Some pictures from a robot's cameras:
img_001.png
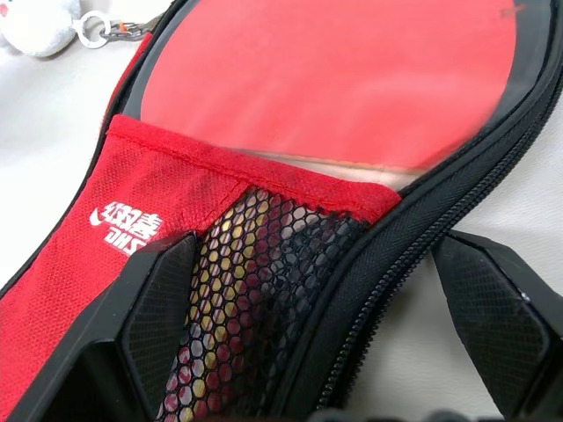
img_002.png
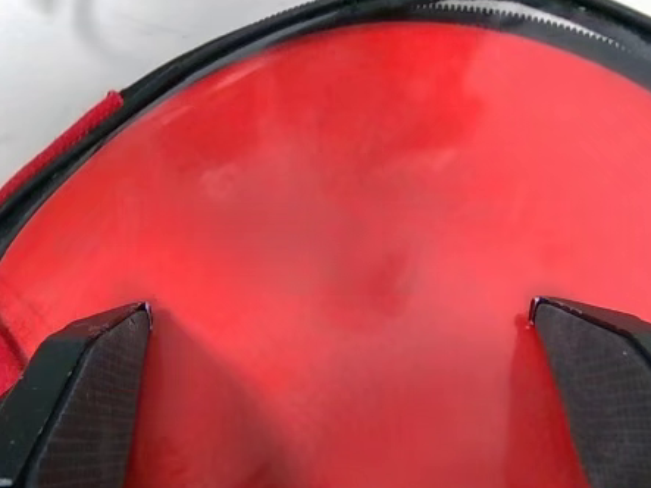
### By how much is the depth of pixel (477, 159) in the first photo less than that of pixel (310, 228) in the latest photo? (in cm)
2.3cm.

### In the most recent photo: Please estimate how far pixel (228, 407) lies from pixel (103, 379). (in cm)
About 2.5cm.

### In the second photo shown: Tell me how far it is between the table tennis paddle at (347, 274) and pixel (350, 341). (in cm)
About 1.3cm.

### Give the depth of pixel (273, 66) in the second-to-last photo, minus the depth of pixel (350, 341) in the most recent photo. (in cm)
2.7cm.

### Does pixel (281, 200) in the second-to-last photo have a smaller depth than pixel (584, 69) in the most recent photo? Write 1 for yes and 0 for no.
1

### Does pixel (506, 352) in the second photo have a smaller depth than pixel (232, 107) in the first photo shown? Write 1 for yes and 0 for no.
1

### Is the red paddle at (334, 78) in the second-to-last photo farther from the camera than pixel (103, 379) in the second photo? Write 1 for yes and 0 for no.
1

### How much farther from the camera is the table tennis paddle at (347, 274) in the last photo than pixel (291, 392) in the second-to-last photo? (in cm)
3.4cm.

